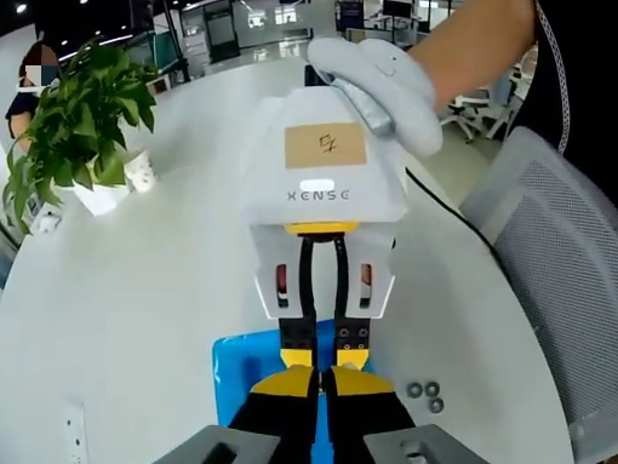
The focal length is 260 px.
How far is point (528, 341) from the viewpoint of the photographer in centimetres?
18.8

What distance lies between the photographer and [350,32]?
375.0 centimetres

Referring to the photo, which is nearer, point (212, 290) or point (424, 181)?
point (212, 290)

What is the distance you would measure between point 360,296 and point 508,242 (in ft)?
0.936

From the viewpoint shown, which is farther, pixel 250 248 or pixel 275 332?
pixel 250 248

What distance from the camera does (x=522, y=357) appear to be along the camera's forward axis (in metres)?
0.178

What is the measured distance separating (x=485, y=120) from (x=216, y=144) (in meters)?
2.482

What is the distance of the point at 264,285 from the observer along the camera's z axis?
15.2 centimetres

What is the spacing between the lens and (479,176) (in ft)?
4.806

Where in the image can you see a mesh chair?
[582, 287]

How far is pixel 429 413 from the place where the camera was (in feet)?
0.548

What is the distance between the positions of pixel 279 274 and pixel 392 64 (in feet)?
0.406

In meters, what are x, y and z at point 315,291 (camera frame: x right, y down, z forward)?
(0.007, 0.063, 0.268)

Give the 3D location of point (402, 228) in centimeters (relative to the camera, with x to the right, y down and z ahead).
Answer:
(12.1, -0.6, 31.6)

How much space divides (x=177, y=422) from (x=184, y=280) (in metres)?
0.172

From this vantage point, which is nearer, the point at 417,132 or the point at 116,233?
the point at 417,132

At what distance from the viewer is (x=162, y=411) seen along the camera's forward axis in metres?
0.182

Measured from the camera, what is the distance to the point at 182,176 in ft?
1.494
